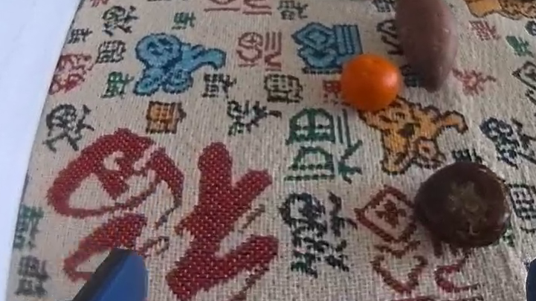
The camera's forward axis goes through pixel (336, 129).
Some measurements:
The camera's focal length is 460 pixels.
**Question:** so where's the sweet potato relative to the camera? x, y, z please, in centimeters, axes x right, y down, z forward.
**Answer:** (5.2, -5.1, 25.7)

